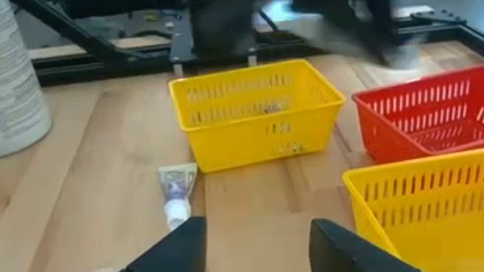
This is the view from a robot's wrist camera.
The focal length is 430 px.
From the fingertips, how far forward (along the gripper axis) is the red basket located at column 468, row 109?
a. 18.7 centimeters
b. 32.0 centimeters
b
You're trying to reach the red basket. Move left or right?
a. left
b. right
b
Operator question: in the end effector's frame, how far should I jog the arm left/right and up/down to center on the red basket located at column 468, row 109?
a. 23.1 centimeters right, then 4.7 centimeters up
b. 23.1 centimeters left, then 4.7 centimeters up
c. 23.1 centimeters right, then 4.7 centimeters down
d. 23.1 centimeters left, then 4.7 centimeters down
c
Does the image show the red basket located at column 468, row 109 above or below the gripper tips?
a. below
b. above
b
